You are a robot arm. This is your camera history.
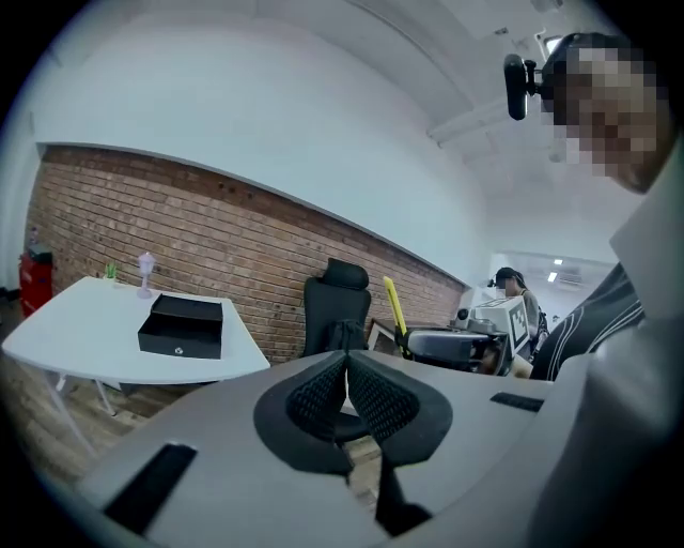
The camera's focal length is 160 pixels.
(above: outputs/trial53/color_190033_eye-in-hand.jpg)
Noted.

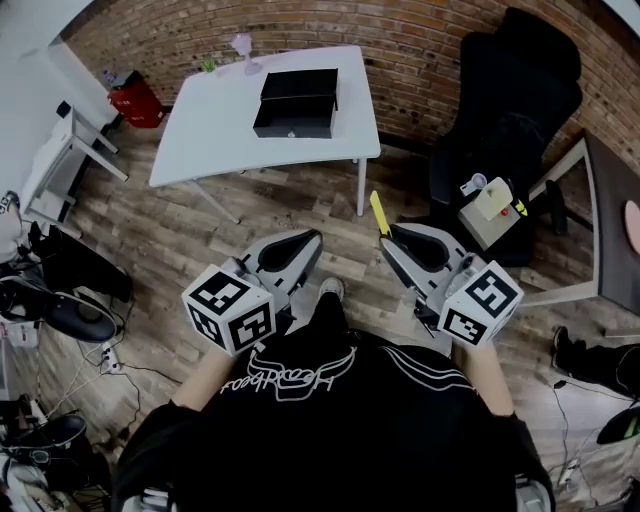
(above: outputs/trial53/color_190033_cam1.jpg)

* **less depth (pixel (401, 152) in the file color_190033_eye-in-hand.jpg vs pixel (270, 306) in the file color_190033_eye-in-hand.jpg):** pixel (270, 306) in the file color_190033_eye-in-hand.jpg
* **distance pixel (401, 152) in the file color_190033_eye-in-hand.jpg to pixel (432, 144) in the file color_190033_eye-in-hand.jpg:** 0.6 m
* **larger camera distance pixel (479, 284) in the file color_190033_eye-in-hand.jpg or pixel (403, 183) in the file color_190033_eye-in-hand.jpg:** pixel (479, 284) in the file color_190033_eye-in-hand.jpg
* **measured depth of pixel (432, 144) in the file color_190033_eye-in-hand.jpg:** 1.3 m
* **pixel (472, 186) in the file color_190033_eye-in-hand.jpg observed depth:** 1.8 m
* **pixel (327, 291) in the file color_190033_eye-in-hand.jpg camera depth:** 1.0 m
